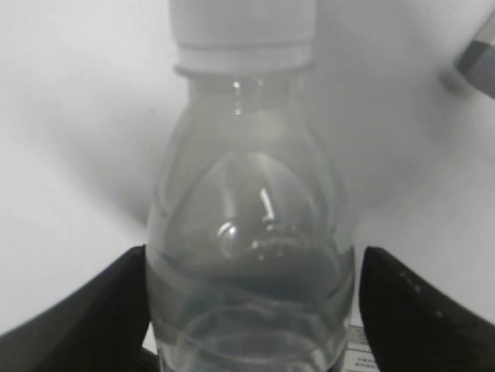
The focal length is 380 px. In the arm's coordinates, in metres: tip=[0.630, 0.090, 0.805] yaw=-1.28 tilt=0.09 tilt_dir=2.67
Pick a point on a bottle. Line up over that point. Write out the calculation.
Bottle: pixel (247, 233)
Where the gripper would land: (256, 254)
Offset right in the image ≈ -0.004 m
Offset up in the image ≈ 0.004 m
Image right, in the arm's axes = (cos(yaw), sin(yaw)) = (cos(-1.28), sin(-1.28)) = (0.287, -0.958)
Image up, in the arm's axes = (-sin(yaw), cos(yaw)) = (0.958, 0.287)
Move = offset right × image right + offset up × image up = -0.004 × (0.287, -0.958) + 0.004 × (0.958, 0.287) = (0.003, 0.005) m
New position = tip + move = (0.630, 0.090) + (0.003, 0.005) = (0.633, 0.095) m
Length of the move = √(0.003² + 0.005²) = 0.006 m
Lined up before moving (within 0.02 m)? 0.006 < 0.02, so yes
